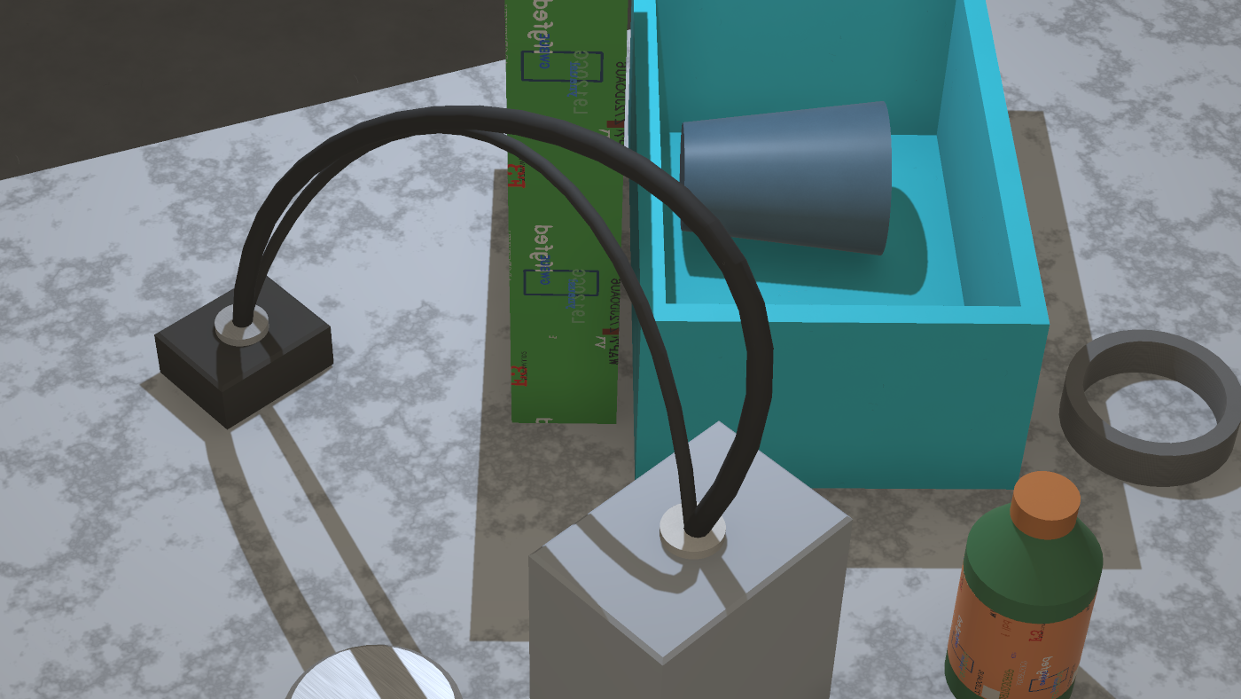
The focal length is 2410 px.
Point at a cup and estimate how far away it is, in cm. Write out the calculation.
Pixel: (795, 175)
Endpoints: (785, 112), (785, 243)
Span in pixels = 243 - 112 = 131 px
Physical span ≈ 7.3 cm
Depth = focal length × physical span / span in pixels = 2410 × 7.3 / 131 = 134.3 cm
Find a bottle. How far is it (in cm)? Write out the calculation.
Pixel: (1025, 596)
Endpoints: (960, 577), (1094, 602)
Span in pixels = √((1094 - 960)² + (602 - 577)²) = 136 px
Physical span ≈ 6.2 cm
Depth = focal length × physical span / span in pixels = 2410 × 6.2 / 136 = 109.9 cm
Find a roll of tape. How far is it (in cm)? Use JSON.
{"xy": [1138, 452], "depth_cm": 124.9}
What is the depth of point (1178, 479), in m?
1.26
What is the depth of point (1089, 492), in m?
1.26
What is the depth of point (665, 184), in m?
0.96
